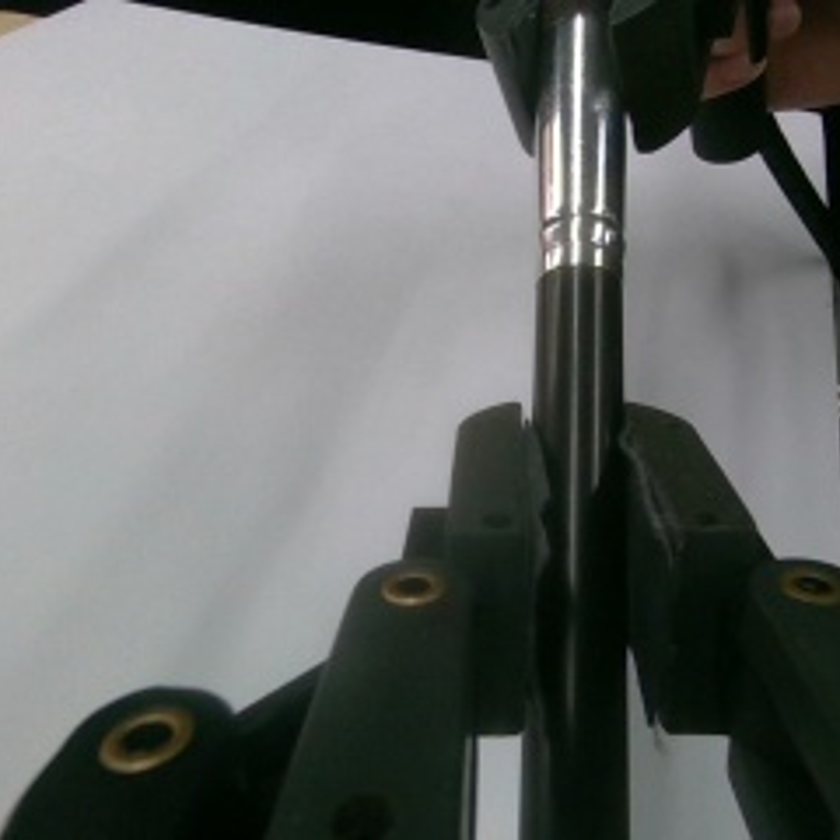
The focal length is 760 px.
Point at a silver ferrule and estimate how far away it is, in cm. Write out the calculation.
Pixel: (582, 113)
Edge pixels: (537, 134), (624, 134)
Size in the image = 624 - 537 = 87 px
Physical size ≈ 1.3 cm
Depth = focal length × physical size / size in the image = 760 × 1.3 / 87 = 11.4 cm
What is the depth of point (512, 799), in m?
0.163
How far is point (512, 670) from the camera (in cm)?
6.9
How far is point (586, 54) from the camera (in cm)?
11.6
